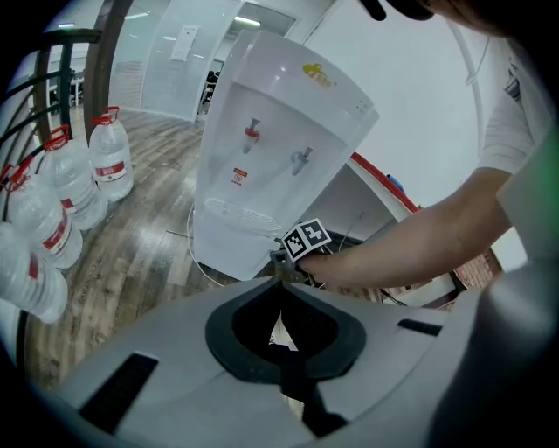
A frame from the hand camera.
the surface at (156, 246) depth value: 556 millimeters
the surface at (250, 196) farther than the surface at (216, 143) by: 121 millimeters
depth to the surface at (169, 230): 647 millimeters
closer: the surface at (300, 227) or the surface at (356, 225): the surface at (300, 227)
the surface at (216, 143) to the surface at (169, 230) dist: 684 millimeters
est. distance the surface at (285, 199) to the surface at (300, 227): 114 millimeters
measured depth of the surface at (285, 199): 366 millimeters
